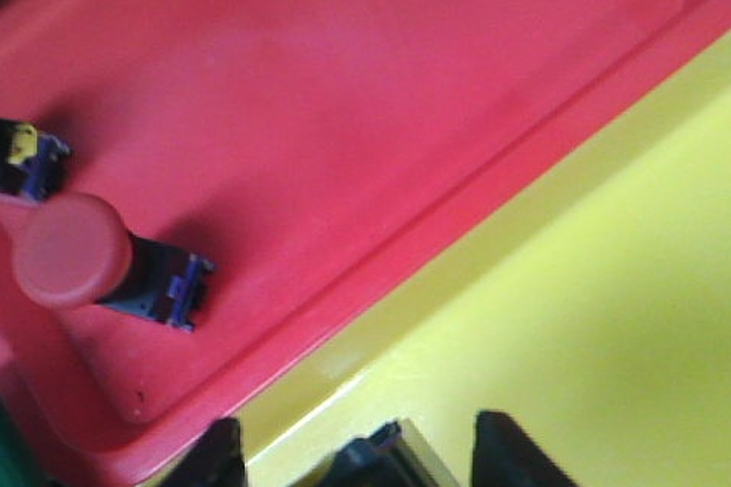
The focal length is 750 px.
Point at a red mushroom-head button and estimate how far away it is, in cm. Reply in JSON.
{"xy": [74, 248], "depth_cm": 24.0}
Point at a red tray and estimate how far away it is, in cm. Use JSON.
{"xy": [294, 98], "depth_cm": 32.3}
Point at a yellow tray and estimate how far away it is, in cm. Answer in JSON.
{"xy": [652, 308], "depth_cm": 27.7}
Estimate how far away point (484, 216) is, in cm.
26.8
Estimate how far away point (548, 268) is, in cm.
28.6
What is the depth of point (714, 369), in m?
0.268
